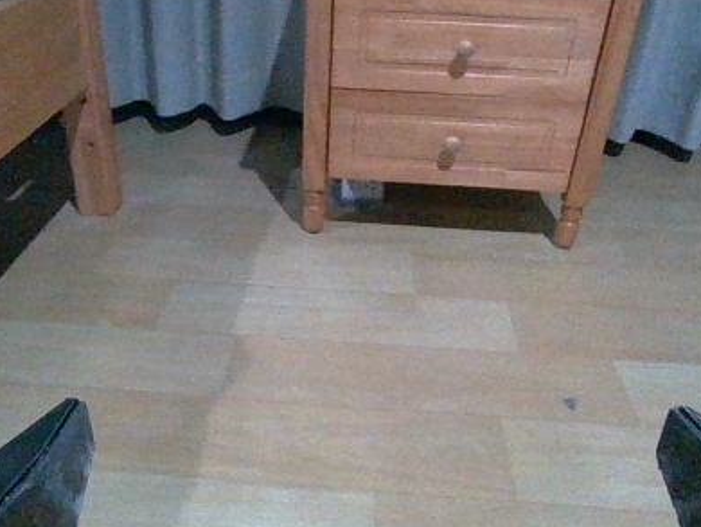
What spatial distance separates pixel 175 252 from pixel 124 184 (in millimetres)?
272

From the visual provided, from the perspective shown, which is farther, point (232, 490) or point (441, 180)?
point (441, 180)

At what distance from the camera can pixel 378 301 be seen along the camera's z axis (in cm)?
102.0

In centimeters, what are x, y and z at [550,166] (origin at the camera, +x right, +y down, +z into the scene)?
(29.8, -14.5, 109.4)

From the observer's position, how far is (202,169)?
4.477 feet

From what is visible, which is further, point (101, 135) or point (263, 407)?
point (101, 135)

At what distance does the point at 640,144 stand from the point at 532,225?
0.501 meters

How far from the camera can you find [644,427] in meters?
0.828

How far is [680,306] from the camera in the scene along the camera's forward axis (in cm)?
105.0

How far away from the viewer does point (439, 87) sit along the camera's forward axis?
1034 millimetres

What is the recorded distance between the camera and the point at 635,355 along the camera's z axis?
947 millimetres

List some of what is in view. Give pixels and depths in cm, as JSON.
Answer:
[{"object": "plank floor", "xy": [363, 292], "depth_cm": 104.1}]

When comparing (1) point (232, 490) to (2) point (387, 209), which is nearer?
(1) point (232, 490)

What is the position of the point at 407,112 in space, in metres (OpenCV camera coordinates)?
(0.081, -0.219, 1.054)

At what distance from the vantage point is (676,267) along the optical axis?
1143 mm

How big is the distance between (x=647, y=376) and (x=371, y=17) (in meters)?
0.591

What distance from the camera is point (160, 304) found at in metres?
0.979

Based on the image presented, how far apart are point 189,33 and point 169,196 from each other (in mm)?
315
